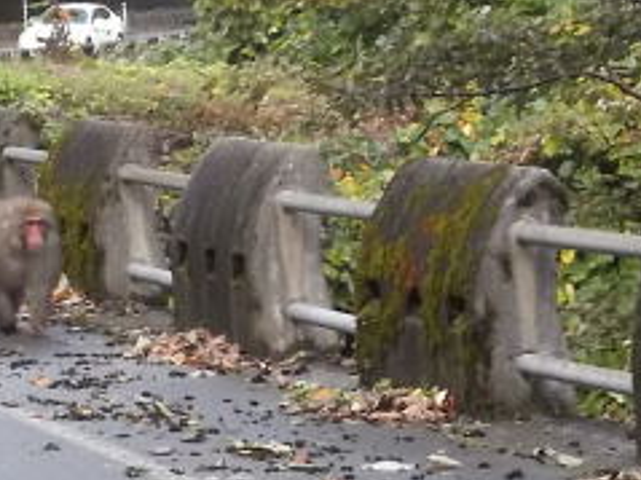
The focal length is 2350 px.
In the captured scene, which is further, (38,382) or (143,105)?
(143,105)

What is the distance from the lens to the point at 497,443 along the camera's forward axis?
368 inches

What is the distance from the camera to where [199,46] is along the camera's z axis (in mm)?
31933

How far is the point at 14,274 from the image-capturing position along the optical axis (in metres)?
12.7

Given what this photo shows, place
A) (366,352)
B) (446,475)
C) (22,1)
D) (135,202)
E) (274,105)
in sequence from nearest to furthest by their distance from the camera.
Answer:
1. (446,475)
2. (366,352)
3. (135,202)
4. (274,105)
5. (22,1)

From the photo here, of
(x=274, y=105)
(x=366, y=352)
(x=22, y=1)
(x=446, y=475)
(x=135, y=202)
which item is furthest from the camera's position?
(x=22, y=1)

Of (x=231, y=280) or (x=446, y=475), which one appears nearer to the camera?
(x=446, y=475)

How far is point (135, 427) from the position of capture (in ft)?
32.5

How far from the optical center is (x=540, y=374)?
963 centimetres

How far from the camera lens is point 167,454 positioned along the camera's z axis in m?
9.25

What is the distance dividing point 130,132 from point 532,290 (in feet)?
15.3

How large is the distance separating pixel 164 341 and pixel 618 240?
380 cm

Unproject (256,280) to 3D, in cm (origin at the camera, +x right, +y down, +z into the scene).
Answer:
(-32, 20, 1168)

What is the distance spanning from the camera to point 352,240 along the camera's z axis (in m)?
16.7

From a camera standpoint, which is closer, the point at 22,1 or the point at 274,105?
the point at 274,105

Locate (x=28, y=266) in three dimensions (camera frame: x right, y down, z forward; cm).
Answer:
(-158, 15, 1266)

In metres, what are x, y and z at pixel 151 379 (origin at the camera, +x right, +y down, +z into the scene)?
(-0.81, 0.67, 11.25)

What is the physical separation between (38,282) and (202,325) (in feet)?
3.42

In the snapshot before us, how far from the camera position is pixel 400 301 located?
10.3 meters

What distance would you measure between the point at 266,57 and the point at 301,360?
51.5 feet

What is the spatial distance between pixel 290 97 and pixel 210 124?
3.13 feet

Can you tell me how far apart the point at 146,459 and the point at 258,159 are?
3025 millimetres

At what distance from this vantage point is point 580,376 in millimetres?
9460
